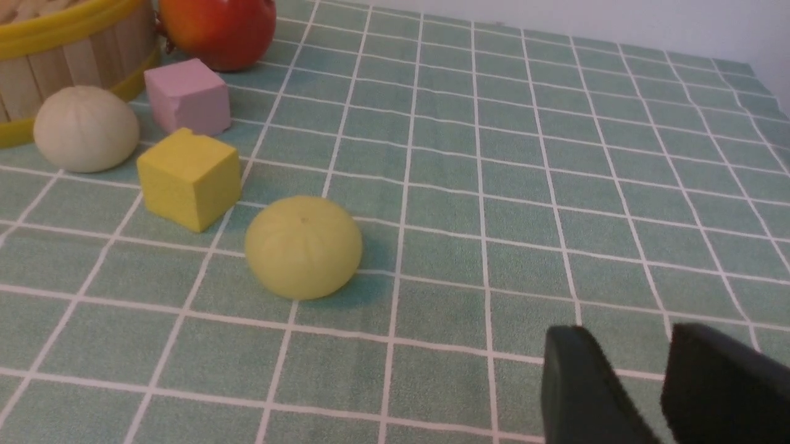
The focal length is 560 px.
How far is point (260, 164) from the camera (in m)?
0.34
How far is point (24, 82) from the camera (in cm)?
30.8
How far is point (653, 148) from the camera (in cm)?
42.2
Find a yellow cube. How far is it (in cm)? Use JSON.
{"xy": [190, 165], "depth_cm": 28.1}
